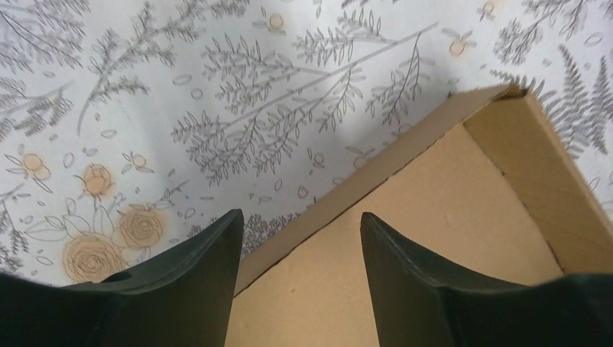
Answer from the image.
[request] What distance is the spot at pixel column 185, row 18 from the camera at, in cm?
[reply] I'd estimate 17.4 cm.
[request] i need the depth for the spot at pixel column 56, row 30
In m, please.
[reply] The depth is 0.173 m.
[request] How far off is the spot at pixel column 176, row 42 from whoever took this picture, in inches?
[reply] Maybe 7.0 in.
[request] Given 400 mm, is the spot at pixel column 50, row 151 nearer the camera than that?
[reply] yep
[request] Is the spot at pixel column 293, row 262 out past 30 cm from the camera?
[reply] nope
